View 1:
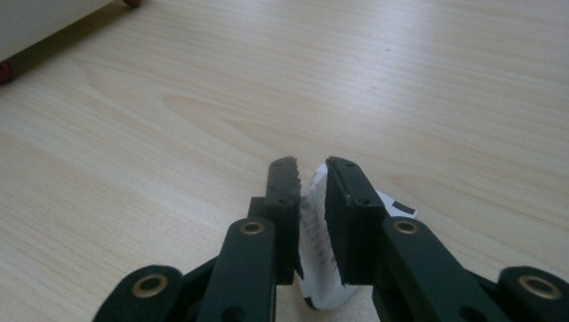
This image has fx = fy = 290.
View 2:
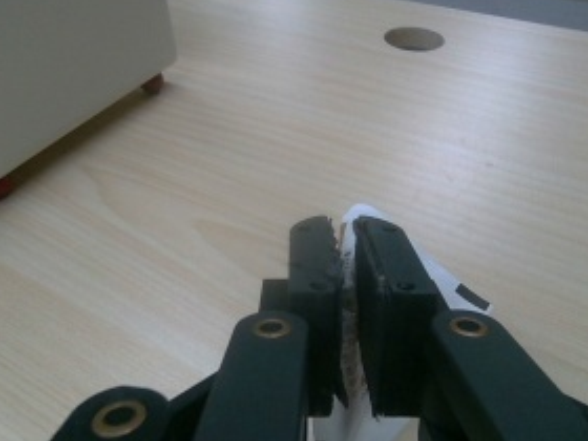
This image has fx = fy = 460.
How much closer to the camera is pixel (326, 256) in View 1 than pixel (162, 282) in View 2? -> 10.8 cm
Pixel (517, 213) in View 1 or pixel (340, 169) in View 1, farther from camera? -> pixel (517, 213) in View 1
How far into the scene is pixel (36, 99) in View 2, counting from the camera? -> 22.8 cm
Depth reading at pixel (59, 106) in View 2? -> 24.2 cm
